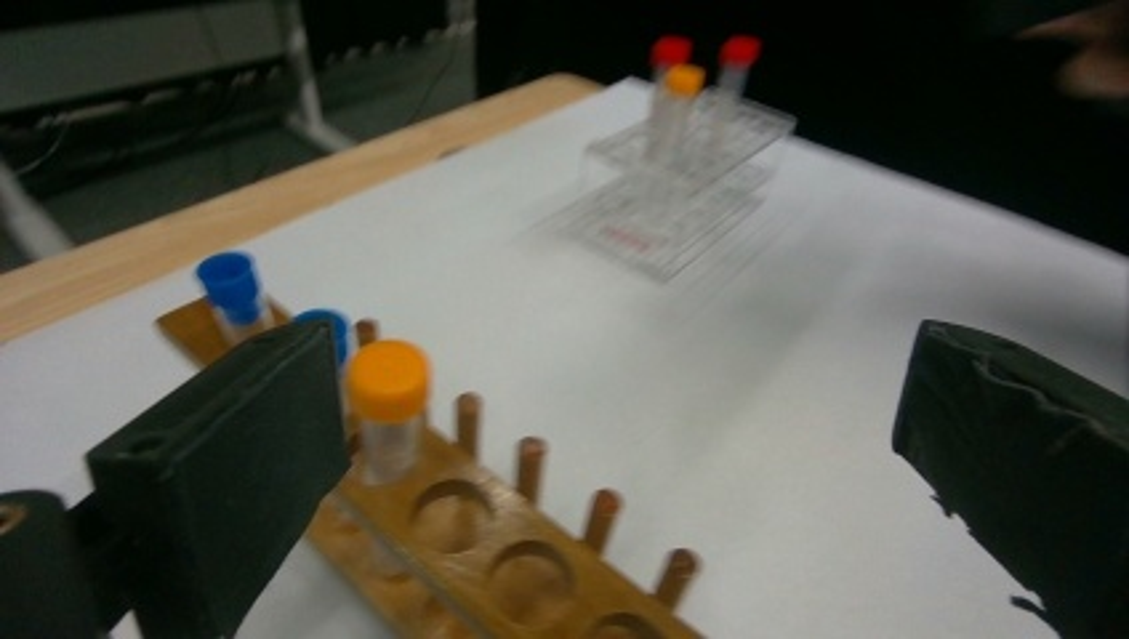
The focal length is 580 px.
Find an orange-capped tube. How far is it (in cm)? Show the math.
Location: (390, 376)
Opposite edges: (355, 412), (424, 412)
Size in pixels = 424 − 355 = 69 px
Physical size ≈ 1.7 cm
Distance = focal length × physical size ÷ size in pixels = 580 × 1.7 ÷ 69 = 14.3 cm
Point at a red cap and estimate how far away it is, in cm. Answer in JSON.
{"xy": [741, 46], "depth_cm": 39.0}
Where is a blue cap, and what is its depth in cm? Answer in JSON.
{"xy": [225, 272], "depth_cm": 17.9}
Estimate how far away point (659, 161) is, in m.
0.37
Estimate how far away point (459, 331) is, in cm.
34.0
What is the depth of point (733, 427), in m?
0.30
